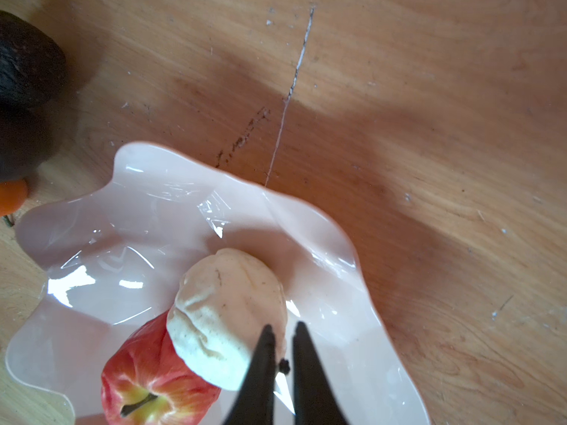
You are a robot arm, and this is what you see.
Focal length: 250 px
Input: Imagine a barrier running down the right edge of the frame. Which would be nearer to it sideways, the red apple or the dark avocado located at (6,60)? Answer in JSON.
Output: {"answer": "the red apple"}
Input: To crop this photo so the red apple is cut out but the dark avocado stays in, which side should be trimmed: right or left? Answer in JSON.
Output: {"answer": "right"}
